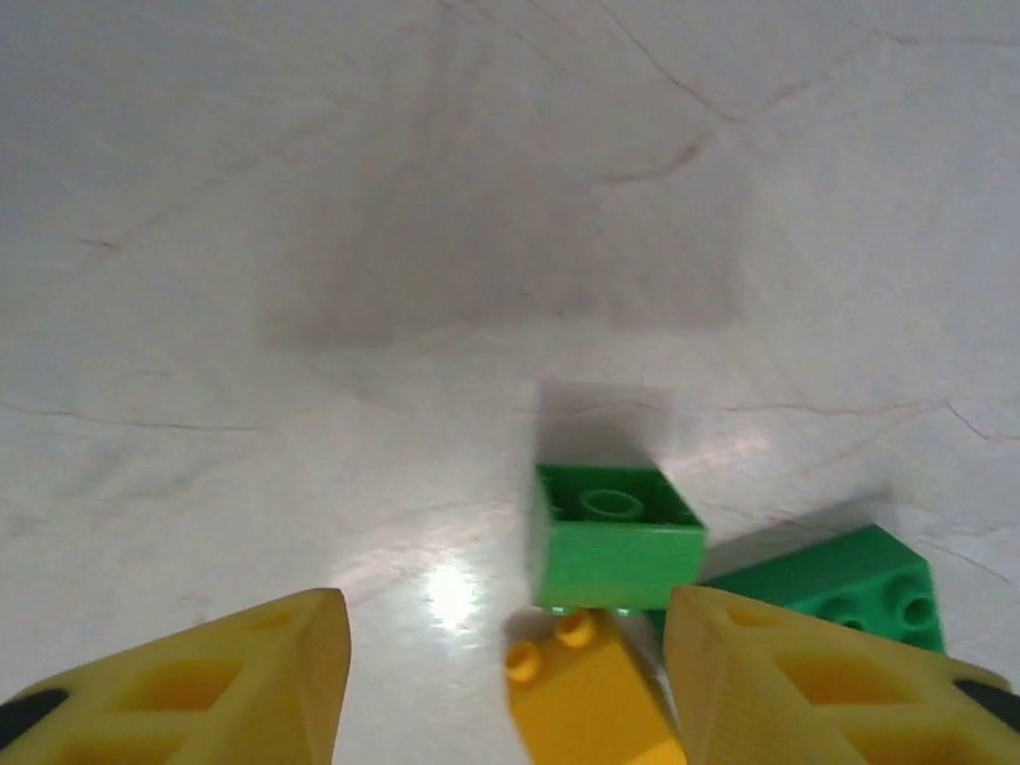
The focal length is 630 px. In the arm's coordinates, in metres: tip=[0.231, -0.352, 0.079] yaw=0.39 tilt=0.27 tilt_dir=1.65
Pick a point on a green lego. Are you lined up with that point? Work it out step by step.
Green lego: at (614, 537)
Where the gripper would land: (483, 484)
Gap right in the picture ~ 0.025 m
Gap up in the picture ~ -0.002 m
Picture right, in the arm's axes = (cos(yaw), sin(yaw)) = (cos(0.39), sin(0.39)) = (0.925, 0.380)
Picture up, in the arm's axes = (-sin(yaw), cos(yaw)) = (-0.380, 0.925)
Move = gap right * picture right + gap up * picture up = 0.025 * (0.925, 0.380) + (-0.002) * (-0.380, 0.925) = (0.024, 0.008) m
Goal = tip + move = (0.231, -0.352) + (0.024, 0.008) = (0.255, -0.344) m
Length of the move = sqrt(0.024**2 + 0.008**2) = 0.025 m
Lined up (within 0.02 m)? 0.025 >= 0.02, so no
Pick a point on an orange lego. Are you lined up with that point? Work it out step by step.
Orange lego: at (585, 708)
Where the gripper would land: (483, 484)
Gap right in the picture ~ 0.022 m
Gap up in the picture ~ -0.047 m
Picture right, in the arm's axes = (cos(yaw), sin(yaw)) = (cos(0.39), sin(0.39)) = (0.925, 0.380)
Picture up, in the arm's axes = (-sin(yaw), cos(yaw)) = (-0.380, 0.925)
Move = gap right * picture right + gap up * picture up = 0.022 * (0.925, 0.380) + (-0.047) * (-0.380, 0.925) = (0.038, -0.035) m
Goal = tip + move = (0.231, -0.352) + (0.038, -0.035) = (0.269, -0.387) m
Length of the move = sqrt(0.038**2 + (-0.035)**2) = 0.052 m
Lined up (within 0.02 m)? 0.052 >= 0.02, so no
